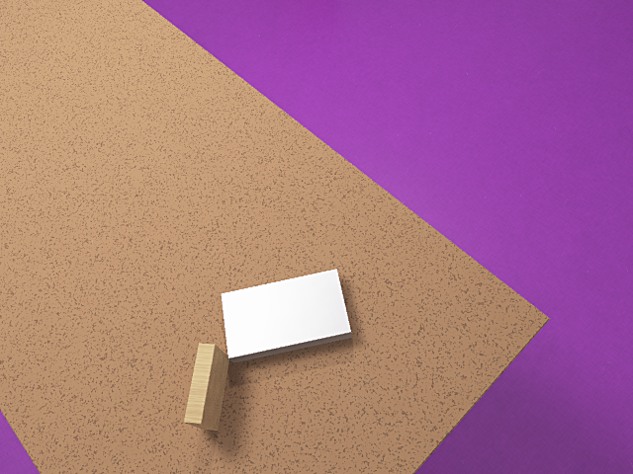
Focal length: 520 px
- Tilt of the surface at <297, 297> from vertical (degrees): 90 degrees
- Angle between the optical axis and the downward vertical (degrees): 27 degrees
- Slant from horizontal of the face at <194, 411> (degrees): 0 degrees
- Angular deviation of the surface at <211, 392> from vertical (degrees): 1 degree
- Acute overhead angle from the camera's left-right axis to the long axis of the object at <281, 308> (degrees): 11 degrees
